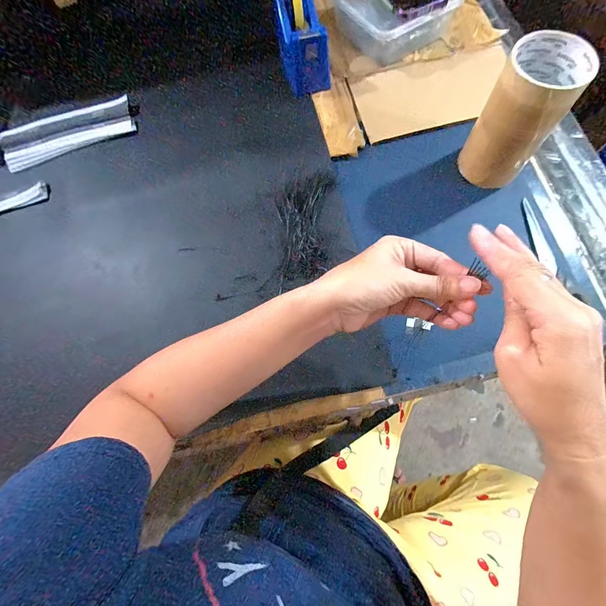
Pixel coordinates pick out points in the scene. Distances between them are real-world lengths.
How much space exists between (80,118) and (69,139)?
37 mm

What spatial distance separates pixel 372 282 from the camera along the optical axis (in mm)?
245

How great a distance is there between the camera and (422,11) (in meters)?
0.449

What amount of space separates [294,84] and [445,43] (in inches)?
10.10

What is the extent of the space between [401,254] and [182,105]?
1.571 feet

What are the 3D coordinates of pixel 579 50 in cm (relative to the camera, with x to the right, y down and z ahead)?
(28.3, -25.8, 31.0)

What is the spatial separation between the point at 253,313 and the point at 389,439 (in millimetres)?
322

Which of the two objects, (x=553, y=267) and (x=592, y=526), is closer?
(x=592, y=526)

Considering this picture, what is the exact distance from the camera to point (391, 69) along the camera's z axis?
50.3 centimetres

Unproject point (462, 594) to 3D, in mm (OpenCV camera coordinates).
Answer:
(199, 360, 386)

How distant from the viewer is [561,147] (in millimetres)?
447

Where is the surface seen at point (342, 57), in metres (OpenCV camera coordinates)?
(0.068, -0.407, 0.529)

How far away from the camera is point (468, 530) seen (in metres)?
0.456

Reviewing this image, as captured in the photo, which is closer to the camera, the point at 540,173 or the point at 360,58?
the point at 540,173

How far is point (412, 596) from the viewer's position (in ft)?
1.156

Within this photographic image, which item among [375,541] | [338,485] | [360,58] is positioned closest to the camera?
[375,541]

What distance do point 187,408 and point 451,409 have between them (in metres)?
1.015

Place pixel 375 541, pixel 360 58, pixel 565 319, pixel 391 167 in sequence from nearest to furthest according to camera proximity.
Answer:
pixel 565 319
pixel 375 541
pixel 391 167
pixel 360 58

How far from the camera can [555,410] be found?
0.189 meters

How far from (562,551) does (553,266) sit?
311 millimetres

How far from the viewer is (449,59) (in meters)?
0.485

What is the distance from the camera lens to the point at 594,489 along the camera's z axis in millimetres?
187

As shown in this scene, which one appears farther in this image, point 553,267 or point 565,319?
point 553,267
